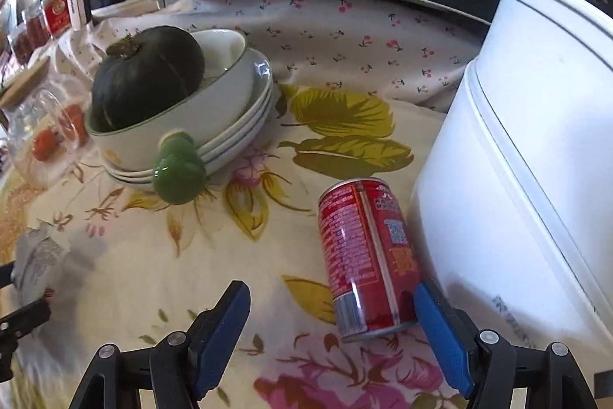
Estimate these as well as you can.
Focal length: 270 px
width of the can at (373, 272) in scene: 0.045 m
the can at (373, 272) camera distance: 0.121 m
